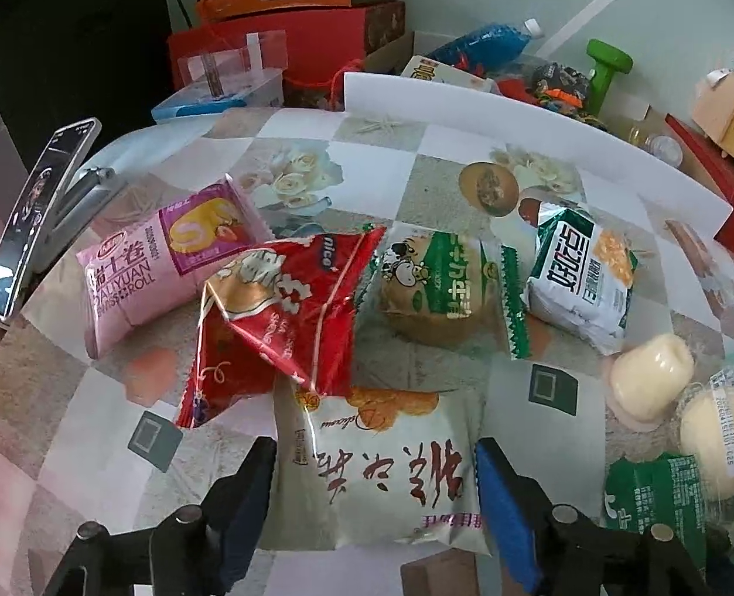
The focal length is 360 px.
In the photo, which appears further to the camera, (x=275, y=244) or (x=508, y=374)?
(x=508, y=374)

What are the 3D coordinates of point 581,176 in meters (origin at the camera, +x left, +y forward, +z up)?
(-0.164, 0.233, 0.101)

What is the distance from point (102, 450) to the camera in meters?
0.117

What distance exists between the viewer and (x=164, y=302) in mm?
147

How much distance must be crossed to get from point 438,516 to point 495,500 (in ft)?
0.067

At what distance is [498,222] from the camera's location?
7.80 inches

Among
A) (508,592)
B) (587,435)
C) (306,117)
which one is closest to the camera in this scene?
(508,592)

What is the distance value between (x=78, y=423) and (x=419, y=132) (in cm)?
27.8

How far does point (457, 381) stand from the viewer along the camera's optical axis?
0.142m

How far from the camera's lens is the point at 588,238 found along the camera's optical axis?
160mm

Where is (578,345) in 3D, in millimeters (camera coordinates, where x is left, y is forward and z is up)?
(-103, 153, -20)

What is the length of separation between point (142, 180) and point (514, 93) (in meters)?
0.410

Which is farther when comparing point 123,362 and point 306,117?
point 306,117

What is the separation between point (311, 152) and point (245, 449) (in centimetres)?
19.4

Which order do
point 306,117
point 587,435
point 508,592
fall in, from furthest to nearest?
1. point 306,117
2. point 587,435
3. point 508,592

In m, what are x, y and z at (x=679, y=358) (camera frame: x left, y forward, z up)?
(-0.134, 0.110, -0.019)

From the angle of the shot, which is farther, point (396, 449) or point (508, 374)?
point (508, 374)

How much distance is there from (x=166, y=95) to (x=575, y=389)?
1.967 ft

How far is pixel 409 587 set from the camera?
9.2 cm

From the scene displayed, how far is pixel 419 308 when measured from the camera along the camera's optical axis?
0.141 m

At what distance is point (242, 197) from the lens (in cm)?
17.3

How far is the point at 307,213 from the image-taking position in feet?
0.665

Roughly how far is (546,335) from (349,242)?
0.336 ft
